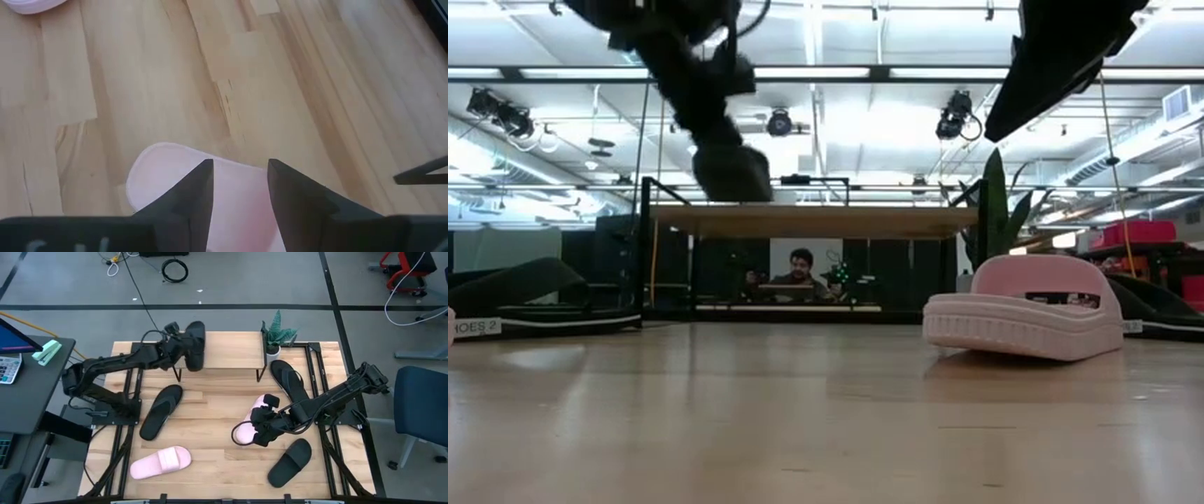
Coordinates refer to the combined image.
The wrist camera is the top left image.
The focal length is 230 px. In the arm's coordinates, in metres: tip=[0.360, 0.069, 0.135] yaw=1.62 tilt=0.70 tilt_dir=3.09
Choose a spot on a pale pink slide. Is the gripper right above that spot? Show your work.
Pale pink slide: at (168, 175)
Going straight down, the gripper lands at: (221, 188)
Error right in the picture ≈ -0.053 m
Error up in the picture ≈ 0.010 m
Picture right, in the arm's axes = (cos(yaw), sin(yaw)) = (cos(1.62), sin(1.62)) = (-0.049, 0.999)
Picture up, in the arm's axes = (-sin(yaw), cos(yaw)) = (-0.999, -0.049)
Move = error right × picture right + error up × picture up = -0.053 × (-0.049, 0.999) + 0.010 × (-0.999, -0.049) = (-0.007, -0.053) m
Goal = tip + move = (0.360, 0.069) + (-0.007, -0.053) = (0.353, 0.016) m
Distance to move = √((-0.007)² + (-0.053)²) = 0.053 m
Lined up (within 0.02 m)? 0.053 ≥ 0.02, so no
